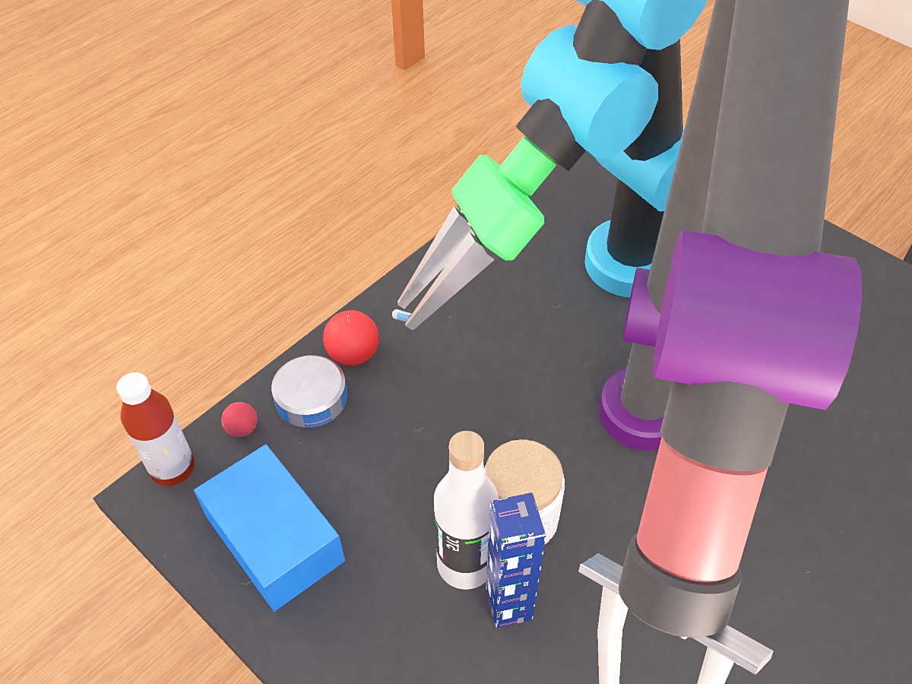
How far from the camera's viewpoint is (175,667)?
154.4cm

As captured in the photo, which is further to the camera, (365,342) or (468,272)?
(365,342)

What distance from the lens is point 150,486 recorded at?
1.017 m

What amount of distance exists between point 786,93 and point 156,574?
4.879 feet

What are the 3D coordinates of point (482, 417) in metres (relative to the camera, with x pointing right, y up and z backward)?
(0.032, -0.088, -1.070)

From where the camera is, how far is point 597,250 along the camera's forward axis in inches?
46.73

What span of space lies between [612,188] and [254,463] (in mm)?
656

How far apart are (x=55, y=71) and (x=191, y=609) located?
67.04 inches

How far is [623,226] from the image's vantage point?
3.696ft

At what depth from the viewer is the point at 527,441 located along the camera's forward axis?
0.934m

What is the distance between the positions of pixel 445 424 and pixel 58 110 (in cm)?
189.9

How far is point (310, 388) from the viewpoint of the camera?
1054mm

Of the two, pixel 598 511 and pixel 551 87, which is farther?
pixel 598 511

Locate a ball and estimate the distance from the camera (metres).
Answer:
(239,419), 1.027 metres

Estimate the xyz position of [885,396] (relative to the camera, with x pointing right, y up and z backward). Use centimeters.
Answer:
(50.9, -6.4, -108.6)

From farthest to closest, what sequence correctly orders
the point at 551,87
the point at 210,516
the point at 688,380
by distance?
1. the point at 210,516
2. the point at 551,87
3. the point at 688,380

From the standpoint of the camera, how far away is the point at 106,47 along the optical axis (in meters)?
2.645

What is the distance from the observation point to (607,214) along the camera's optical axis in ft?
4.191
